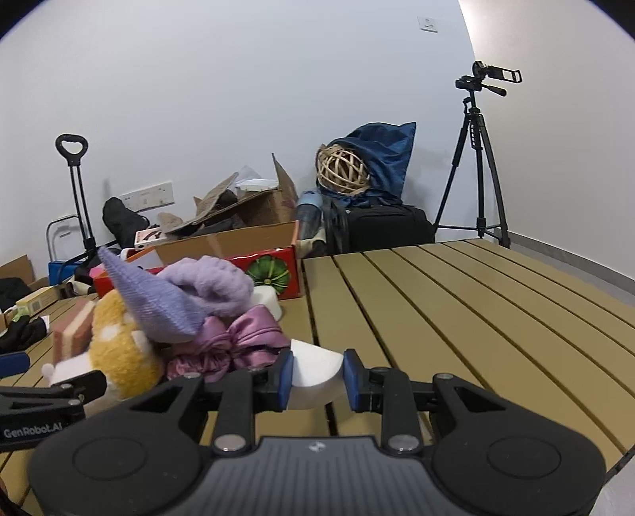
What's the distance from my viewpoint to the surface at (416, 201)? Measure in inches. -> about 46.1 in
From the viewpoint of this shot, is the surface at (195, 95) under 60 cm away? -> nope
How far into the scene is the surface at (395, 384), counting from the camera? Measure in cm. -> about 8.7 cm
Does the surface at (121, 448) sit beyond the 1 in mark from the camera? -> yep
